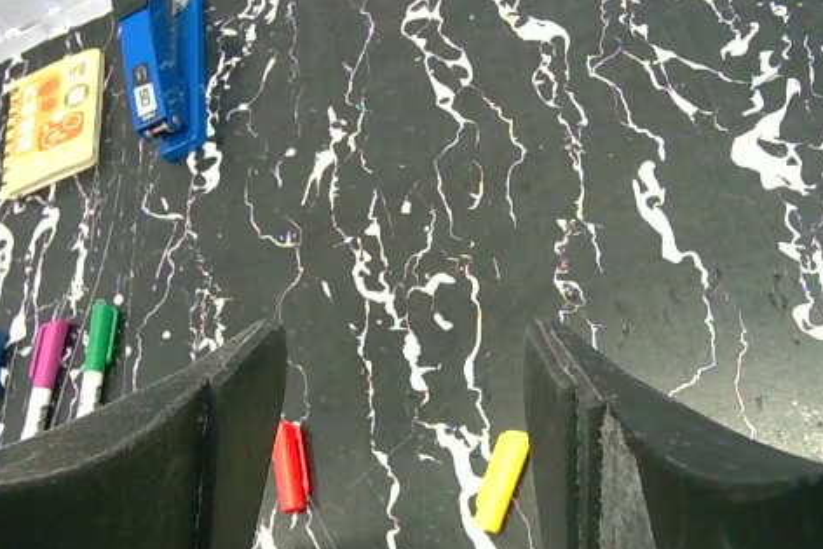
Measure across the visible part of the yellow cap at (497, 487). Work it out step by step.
Real size ≈ 4.2 cm
Edge pixels: (483, 530), (518, 431)
Size in pixels = √((518 − 483)² + (530 − 431)²) = 105 px
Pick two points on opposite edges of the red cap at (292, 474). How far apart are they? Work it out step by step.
Real size ≈ 4.2 cm
Edge pixels: (286, 420), (297, 513)
Size in pixels = √((297 − 286)² + (513 − 420)²) = 94 px
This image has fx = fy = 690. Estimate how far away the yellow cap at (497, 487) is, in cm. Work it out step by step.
Depth = focal length × real size ÷ size in pixels = 690 × 4.2 ÷ 105 = 27.6 cm
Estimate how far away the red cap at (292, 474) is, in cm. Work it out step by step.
Depth = focal length × real size ÷ size in pixels = 690 × 4.2 ÷ 94 = 30.8 cm
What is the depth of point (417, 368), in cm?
32.2
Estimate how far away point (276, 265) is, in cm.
37.5
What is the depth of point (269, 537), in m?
0.32
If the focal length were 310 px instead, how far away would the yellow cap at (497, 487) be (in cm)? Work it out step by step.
Depth = focal length × real size ÷ size in pixels = 310 × 4.2 ÷ 105 = 12.4 cm
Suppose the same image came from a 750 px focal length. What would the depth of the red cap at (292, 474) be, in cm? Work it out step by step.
Depth = focal length × real size ÷ size in pixels = 750 × 4.2 ÷ 94 = 33.5 cm
